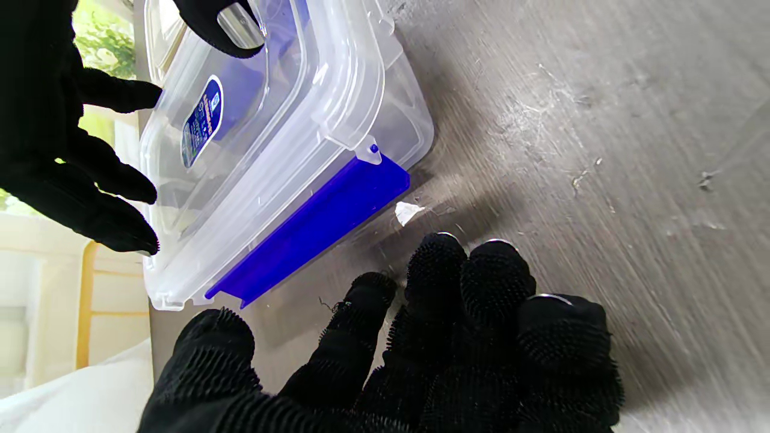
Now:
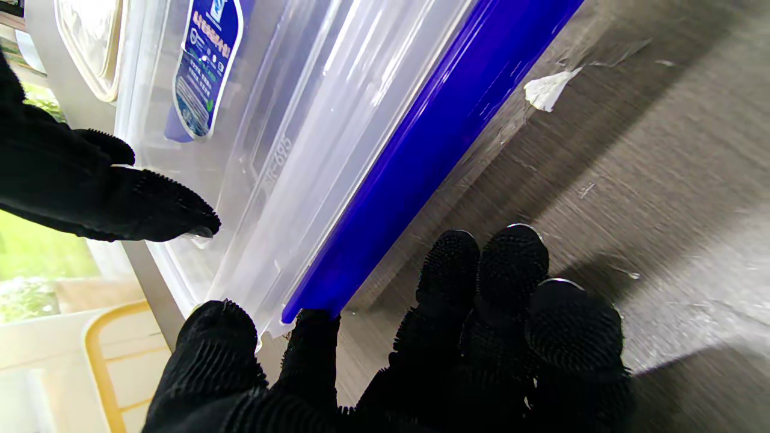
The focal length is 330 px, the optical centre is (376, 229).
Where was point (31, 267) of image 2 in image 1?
hidden
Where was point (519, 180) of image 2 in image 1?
[377, 260]
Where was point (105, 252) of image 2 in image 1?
hidden
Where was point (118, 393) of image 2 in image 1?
[94, 299]
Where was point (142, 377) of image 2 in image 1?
[117, 294]
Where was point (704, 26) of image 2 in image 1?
[481, 216]
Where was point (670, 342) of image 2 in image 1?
hidden
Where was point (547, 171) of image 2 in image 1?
[391, 261]
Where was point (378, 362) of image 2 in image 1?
[270, 345]
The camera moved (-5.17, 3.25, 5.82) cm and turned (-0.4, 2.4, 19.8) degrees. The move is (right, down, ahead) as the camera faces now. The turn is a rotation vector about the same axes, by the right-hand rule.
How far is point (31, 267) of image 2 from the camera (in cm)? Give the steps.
Match in image 1: hidden, so can't triangulate
Depth by eye ~ 34.0 cm
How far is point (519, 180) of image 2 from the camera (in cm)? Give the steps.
Match in image 1: (377, 260)
Lens distortion: small
Without the rotation = (377, 260) rotated by (0.4, -2.4, -19.8) degrees = (373, 258)
Disparity in x = 373 - 519 = -146 px
Pixels from centre = 373 - 376 = -3 px
Depth = (focal length * move right - pixels from centre * move ahead) / disparity = (330 * (-5.17) - (-3) * 5.82) / (-146) = (-1706.1 - (-17.46)) / (-146) = -1688.64 / (-146) = 11.6 cm
